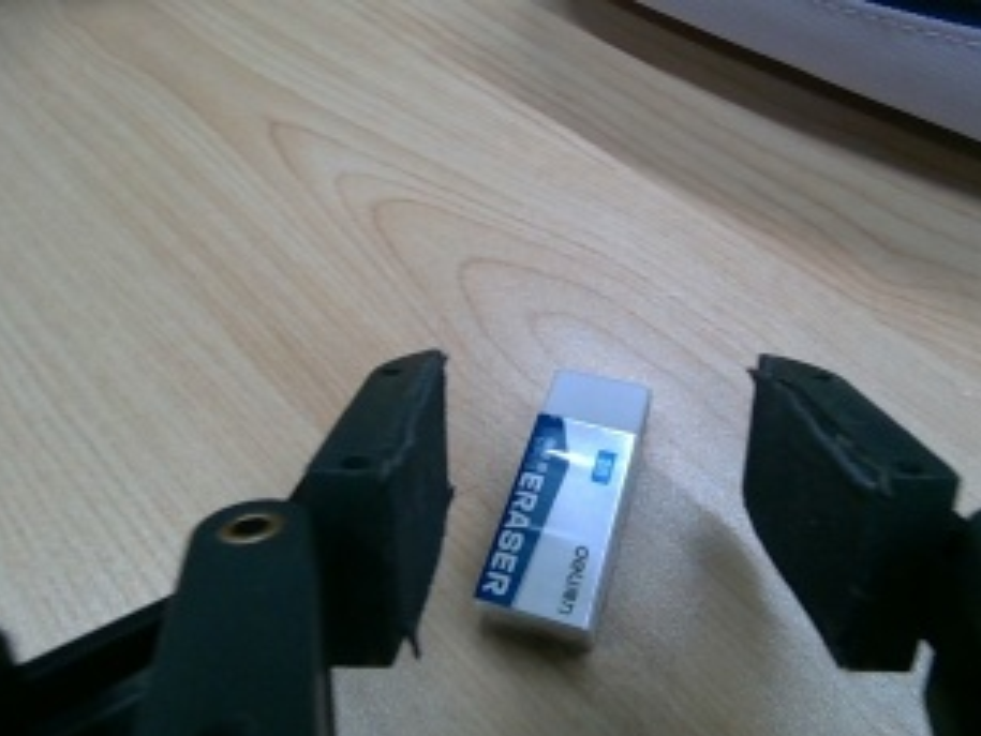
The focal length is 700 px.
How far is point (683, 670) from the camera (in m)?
0.104
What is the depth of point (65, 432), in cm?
13.3
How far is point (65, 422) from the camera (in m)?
0.135
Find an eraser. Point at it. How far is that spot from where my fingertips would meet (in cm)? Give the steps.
Where the fingertips would meet: pixel (597, 426), depth ≈ 11.2 cm
Eraser: pixel (551, 554), depth ≈ 10.3 cm
Ahead = object depth − fingertip depth = 10.3 − 11.2 = -0.9 cm
Right of the fingertips ≈ -0.7 cm
Down from the fingertips ≈ 1.8 cm
Total distance = √(ahead² + right² + down²) = √((-0.9)² + (-0.7)² + 1.8²) = 2.1 cm
